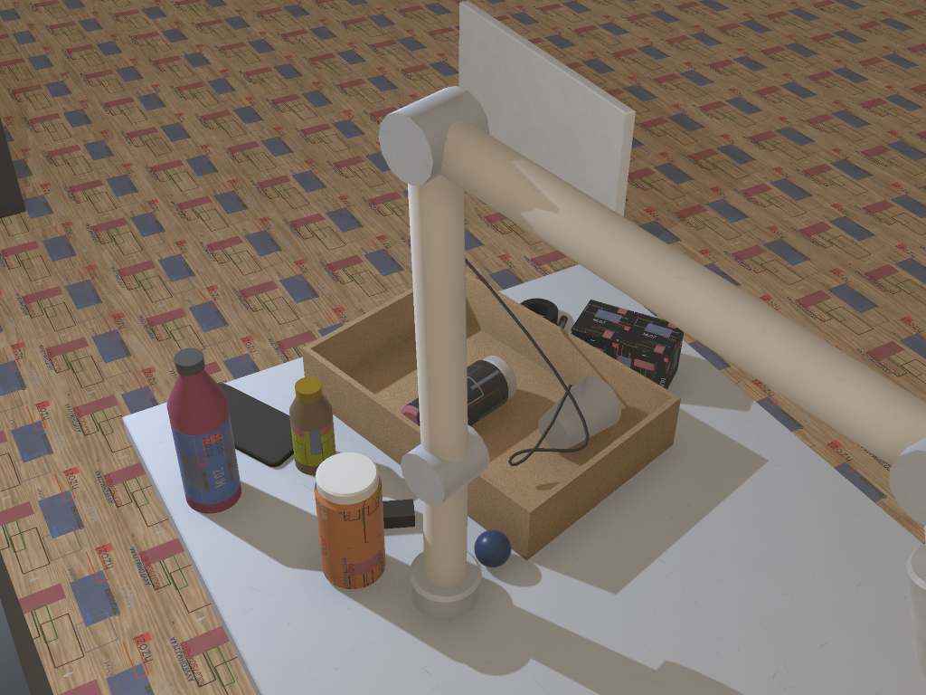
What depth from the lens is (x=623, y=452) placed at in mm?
1254

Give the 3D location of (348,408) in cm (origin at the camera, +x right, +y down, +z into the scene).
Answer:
(-13.8, 7.4, 134.6)

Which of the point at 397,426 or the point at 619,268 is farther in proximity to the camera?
the point at 397,426

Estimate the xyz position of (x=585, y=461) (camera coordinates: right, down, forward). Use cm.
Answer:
(14.5, 13.4, 131.8)

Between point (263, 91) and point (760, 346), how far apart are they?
3.409 metres

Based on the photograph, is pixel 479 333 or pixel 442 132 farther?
pixel 479 333

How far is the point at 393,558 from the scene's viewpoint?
47.33 inches

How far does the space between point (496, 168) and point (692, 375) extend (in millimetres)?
726

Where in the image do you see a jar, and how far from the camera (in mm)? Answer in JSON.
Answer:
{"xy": [350, 520], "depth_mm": 1097}

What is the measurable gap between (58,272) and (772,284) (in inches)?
75.80

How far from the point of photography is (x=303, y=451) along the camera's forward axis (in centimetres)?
127.8

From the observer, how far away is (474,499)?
1.226 meters

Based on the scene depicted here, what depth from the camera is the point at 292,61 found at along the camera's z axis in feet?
13.385

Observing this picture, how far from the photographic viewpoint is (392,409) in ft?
4.195

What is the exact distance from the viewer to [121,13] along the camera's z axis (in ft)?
14.489

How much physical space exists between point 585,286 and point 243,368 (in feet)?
4.301

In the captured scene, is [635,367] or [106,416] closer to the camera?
[635,367]

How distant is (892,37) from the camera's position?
14.111 ft
